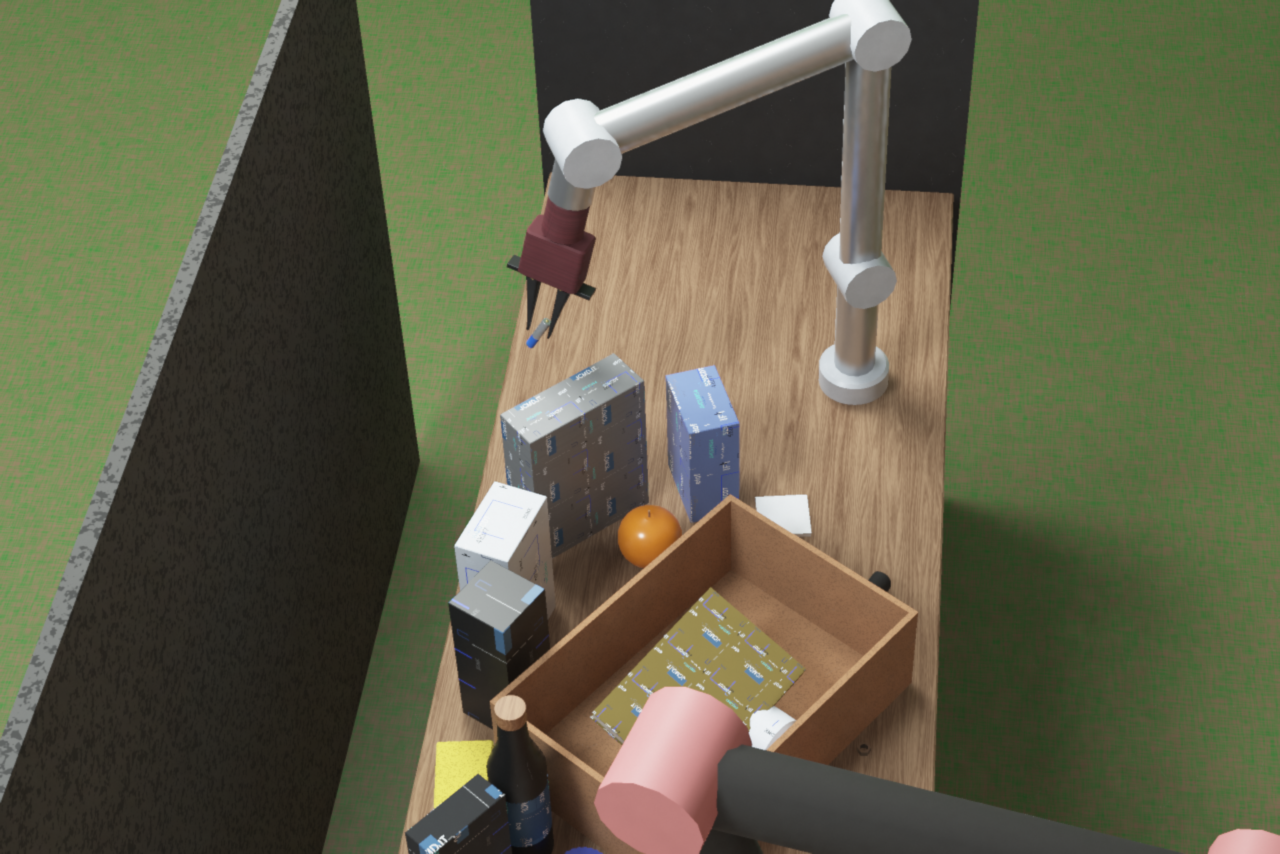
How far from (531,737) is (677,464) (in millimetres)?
469

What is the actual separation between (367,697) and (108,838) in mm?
1098

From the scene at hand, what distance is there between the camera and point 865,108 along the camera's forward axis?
251.3 centimetres

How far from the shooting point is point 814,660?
254.1 cm

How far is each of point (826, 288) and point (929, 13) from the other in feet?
1.21

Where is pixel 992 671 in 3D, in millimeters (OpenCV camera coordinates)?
(505, 350, 3305)

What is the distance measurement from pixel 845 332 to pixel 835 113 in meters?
0.40

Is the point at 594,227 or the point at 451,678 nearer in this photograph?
the point at 451,678

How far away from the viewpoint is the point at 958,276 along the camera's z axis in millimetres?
3894

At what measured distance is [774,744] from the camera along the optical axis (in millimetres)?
2319

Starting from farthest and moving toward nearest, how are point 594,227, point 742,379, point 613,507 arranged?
point 594,227, point 742,379, point 613,507

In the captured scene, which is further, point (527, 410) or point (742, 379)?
point (742, 379)

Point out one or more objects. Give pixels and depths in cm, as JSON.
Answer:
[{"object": "tile", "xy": [787, 512], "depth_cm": 269.2}]

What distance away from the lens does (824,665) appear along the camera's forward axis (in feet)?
8.32

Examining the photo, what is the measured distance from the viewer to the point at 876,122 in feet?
8.29

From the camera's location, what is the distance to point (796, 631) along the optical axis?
8.433 ft

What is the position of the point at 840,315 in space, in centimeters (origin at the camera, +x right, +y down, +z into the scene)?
(23.9, -13.3, 274.9)

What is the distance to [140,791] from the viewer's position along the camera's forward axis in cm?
230.2
